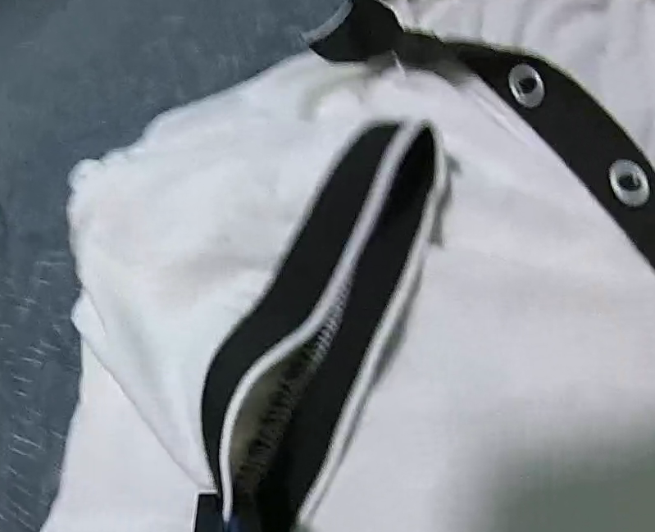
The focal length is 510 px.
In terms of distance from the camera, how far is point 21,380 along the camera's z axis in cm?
17.6

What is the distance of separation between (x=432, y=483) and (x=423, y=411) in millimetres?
17

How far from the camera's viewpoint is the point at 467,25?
0.174 m

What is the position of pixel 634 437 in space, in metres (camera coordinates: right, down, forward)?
(0.068, 0.031, 0.090)

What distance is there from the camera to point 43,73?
1.166ft

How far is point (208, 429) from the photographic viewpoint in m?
0.113

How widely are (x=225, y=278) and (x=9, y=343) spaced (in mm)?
127

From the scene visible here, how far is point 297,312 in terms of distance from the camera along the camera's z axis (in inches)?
4.83

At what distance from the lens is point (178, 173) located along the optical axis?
0.163 meters

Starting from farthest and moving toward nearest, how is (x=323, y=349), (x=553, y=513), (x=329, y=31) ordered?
(x=329, y=31)
(x=323, y=349)
(x=553, y=513)

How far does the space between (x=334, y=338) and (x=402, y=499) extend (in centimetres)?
4.1

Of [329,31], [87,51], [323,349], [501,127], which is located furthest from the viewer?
[87,51]

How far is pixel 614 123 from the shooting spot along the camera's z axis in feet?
0.407

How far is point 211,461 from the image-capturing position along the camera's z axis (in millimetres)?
110

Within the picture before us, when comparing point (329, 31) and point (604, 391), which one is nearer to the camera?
point (604, 391)

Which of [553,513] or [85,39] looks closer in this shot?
[553,513]

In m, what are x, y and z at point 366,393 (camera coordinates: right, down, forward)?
(0.009, 0.030, 0.117)

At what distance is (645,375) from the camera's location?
0.094 metres

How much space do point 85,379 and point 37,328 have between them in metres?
0.056

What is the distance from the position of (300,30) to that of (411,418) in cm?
19.2

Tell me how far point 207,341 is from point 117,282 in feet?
0.134

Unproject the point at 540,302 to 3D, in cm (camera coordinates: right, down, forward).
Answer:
(5.0, 0.6, 11.1)

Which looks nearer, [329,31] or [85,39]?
[329,31]
